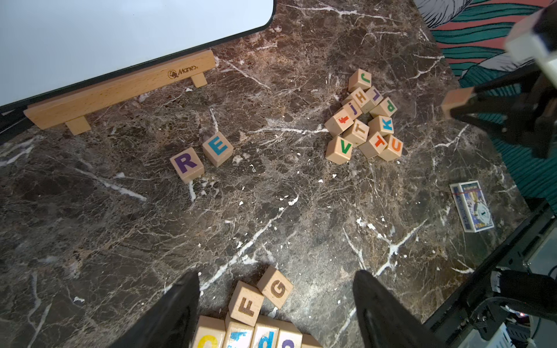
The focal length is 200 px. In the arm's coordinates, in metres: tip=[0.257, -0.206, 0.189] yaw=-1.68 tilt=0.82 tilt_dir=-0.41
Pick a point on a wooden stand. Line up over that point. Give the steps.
Wooden stand: at (66, 109)
Where the gripper would land: (233, 251)
Gap right in the picture ~ -0.175 m
Gap up in the picture ~ 0.131 m
Picture right, in the arm's axes = (cos(yaw), sin(yaw)) = (cos(-1.68), sin(-1.68)) = (-0.109, -0.994)
Picture up, in the arm's axes = (-sin(yaw), cos(yaw)) = (0.994, -0.109)
Move = gap right * picture right + gap up * picture up = -0.175 * (-0.109, -0.994) + 0.131 * (0.994, -0.109) = (0.149, 0.160) m
New position = tip + move = (0.257, -0.206) + (0.149, 0.160) = (0.406, -0.046) m
Length of the move = sqrt(0.149**2 + 0.160**2) = 0.219 m
Lined up before moving (within 0.02 m)? 0.219 >= 0.02, so no
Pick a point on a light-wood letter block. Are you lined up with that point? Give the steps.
Light-wood letter block: at (246, 301)
Where the gripper would land: (233, 251)
Gap right in the picture ~ 0.013 m
Gap up in the picture ~ -0.047 m
Picture right, in the arm's axes = (cos(yaw), sin(yaw)) = (cos(-1.68), sin(-1.68)) = (-0.109, -0.994)
Picture up, in the arm's axes = (-sin(yaw), cos(yaw)) = (0.994, -0.109)
Move = gap right * picture right + gap up * picture up = 0.013 * (-0.109, -0.994) + (-0.047) * (0.994, -0.109) = (-0.048, -0.008) m
New position = tip + move = (0.257, -0.206) + (-0.048, -0.008) = (0.209, -0.214) m
Length of the move = sqrt((-0.048)**2 + (-0.008)**2) = 0.049 m
Lined up (within 0.02 m)? 0.049 >= 0.02, so no
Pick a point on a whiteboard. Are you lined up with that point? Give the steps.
Whiteboard: at (68, 41)
Where the gripper would land: (233, 251)
Gap right in the picture ~ -0.171 m
Gap up in the picture ~ 0.180 m
Picture right, in the arm's axes = (cos(yaw), sin(yaw)) = (cos(-1.68), sin(-1.68)) = (-0.109, -0.994)
Picture up, in the arm's axes = (-sin(yaw), cos(yaw)) = (0.994, -0.109)
Move = gap right * picture right + gap up * picture up = -0.171 * (-0.109, -0.994) + 0.180 * (0.994, -0.109) = (0.198, 0.150) m
New position = tip + move = (0.257, -0.206) + (0.198, 0.150) = (0.455, -0.056) m
Length of the move = sqrt(0.198**2 + 0.150**2) = 0.248 m
Lined up (within 0.02 m)? 0.248 >= 0.02, so no
